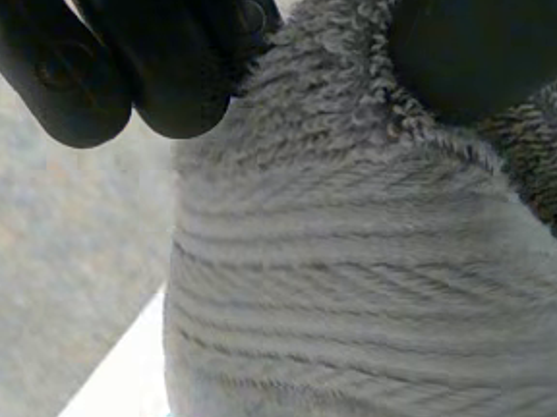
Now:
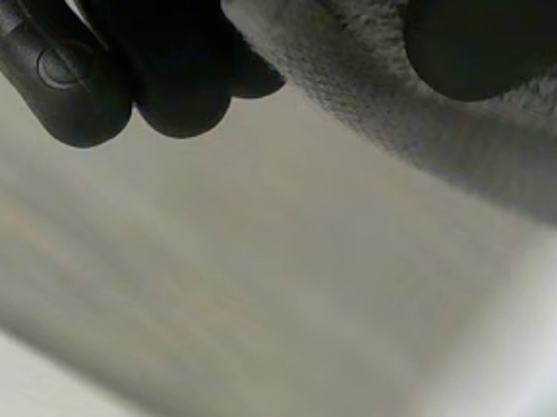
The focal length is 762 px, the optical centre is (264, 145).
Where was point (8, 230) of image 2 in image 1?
out of view
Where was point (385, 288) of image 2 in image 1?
[2, 339]
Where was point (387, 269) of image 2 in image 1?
[5, 320]
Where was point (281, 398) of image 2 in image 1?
out of view
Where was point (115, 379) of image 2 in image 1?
out of view
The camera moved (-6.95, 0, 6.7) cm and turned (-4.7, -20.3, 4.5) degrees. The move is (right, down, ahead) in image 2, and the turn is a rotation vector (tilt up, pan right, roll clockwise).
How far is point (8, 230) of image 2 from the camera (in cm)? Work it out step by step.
Same point in image 1: out of view, so can't triangulate
Depth: about 56.5 cm
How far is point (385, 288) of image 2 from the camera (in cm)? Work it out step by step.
Same point in image 1: (2, 339)
Lens distortion: small
With the camera's turn undone = (2, 339) rotated by (4.7, 20.3, -4.5) degrees = (296, 273)
Parallax in x = 296 - 385 = -89 px
Pixels from centre = 296 - 264 = 32 px
Depth = (focal length * move right - pixels from centre * move ahead) / parallax = (762 * (-6.95) - 32 * 6.7) / (-89) = (-5295.9 - 214.4) / (-89) = -5510.3 / (-89) = 61.9 cm
